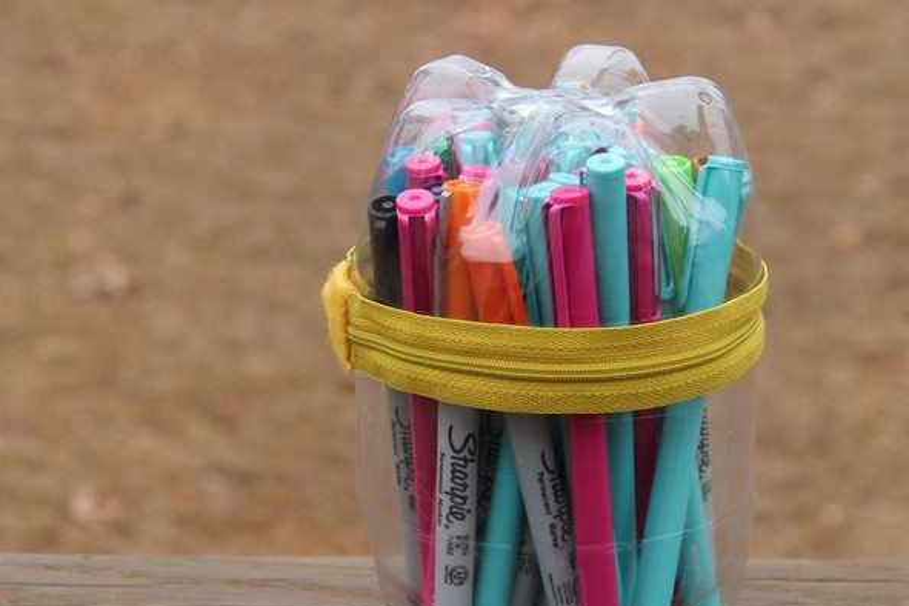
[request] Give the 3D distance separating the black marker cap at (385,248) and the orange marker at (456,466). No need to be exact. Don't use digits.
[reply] Six centimetres.
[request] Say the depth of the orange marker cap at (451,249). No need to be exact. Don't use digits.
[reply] Sixty-two centimetres.
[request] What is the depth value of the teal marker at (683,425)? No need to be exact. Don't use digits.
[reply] Sixty-four centimetres.
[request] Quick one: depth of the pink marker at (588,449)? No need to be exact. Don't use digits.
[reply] Sixty-three centimetres.
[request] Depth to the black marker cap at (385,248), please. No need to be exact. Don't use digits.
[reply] Sixty-three centimetres.
